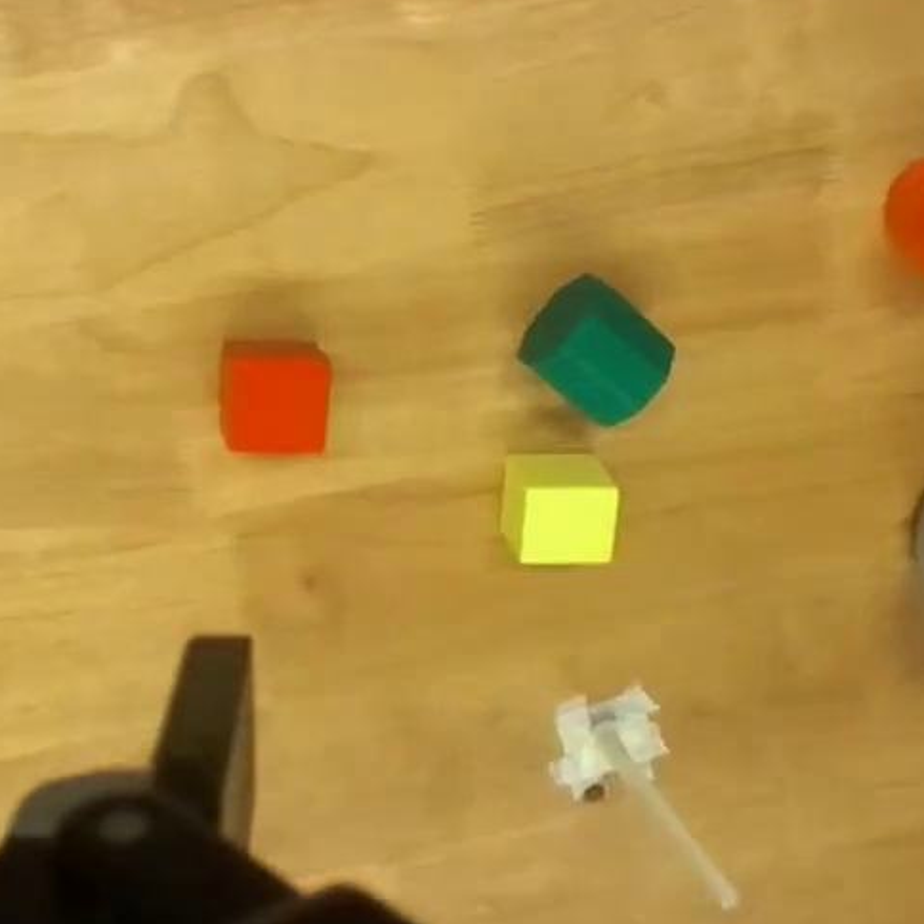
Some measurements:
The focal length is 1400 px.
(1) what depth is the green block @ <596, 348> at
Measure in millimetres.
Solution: I'd estimate 465 millimetres.
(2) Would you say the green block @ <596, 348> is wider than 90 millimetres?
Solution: Nope
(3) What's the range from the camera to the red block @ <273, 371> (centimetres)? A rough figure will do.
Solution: About 45 centimetres.
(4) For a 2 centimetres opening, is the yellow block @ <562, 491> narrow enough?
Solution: Nope
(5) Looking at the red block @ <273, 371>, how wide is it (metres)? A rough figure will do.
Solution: 0.03 metres, roughly.
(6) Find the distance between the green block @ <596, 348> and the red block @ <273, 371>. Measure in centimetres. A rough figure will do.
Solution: My estimate is 11 centimetres.
